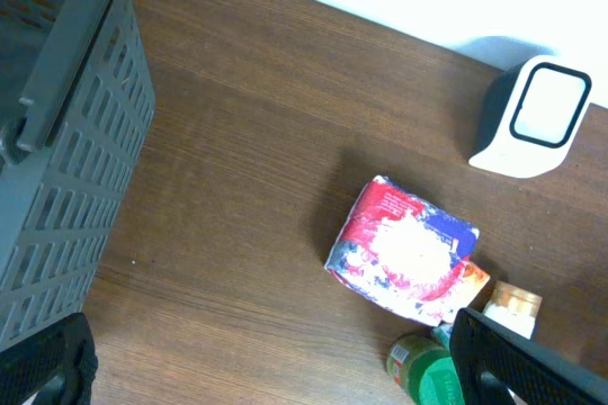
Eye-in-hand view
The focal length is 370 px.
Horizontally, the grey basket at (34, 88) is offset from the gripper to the left.
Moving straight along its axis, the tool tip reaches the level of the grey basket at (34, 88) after 114 millimetres.
